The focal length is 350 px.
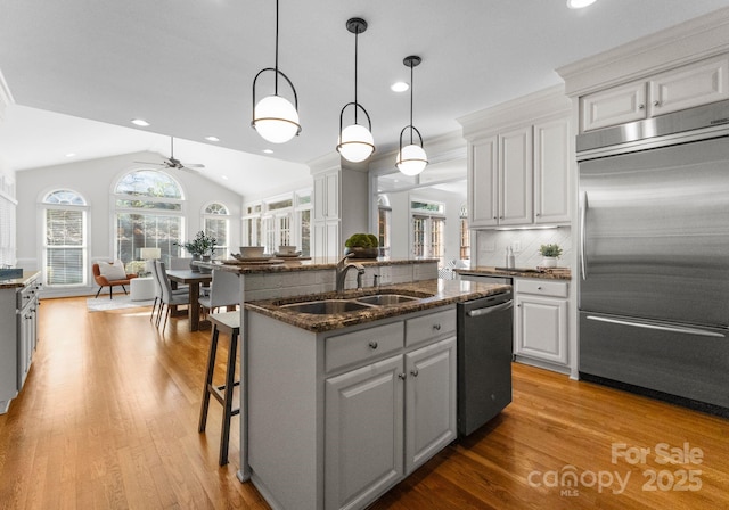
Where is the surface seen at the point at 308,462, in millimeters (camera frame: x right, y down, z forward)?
(-218, 803, 1347)

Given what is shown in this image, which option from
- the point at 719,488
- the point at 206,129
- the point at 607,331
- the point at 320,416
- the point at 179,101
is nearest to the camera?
the point at 320,416

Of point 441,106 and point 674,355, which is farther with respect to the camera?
point 441,106

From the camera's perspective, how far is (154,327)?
5012mm

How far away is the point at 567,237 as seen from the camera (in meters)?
3.58

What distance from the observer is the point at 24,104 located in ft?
11.8

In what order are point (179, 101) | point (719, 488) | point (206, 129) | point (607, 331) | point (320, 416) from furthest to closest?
point (206, 129)
point (179, 101)
point (607, 331)
point (719, 488)
point (320, 416)

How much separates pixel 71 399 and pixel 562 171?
15.0 ft

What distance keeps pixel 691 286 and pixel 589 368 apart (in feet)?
3.15

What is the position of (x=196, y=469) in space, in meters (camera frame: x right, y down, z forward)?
(-0.89, 1.13, 1.84)

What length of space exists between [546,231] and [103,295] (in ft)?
29.9

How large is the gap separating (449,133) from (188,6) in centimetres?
324

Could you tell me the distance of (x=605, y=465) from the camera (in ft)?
6.12

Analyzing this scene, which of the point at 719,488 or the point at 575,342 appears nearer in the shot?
the point at 719,488

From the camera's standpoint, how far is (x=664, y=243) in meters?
2.50

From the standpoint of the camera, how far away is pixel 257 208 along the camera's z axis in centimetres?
1023

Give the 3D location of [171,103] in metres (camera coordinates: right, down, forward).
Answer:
(-2.03, -1.60, 3.67)

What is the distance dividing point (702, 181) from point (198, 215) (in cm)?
1041

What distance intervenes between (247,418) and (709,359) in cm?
296

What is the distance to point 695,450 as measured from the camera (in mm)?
1990

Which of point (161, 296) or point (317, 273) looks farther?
point (161, 296)

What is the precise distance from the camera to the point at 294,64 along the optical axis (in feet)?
9.54

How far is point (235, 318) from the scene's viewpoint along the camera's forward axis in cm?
213
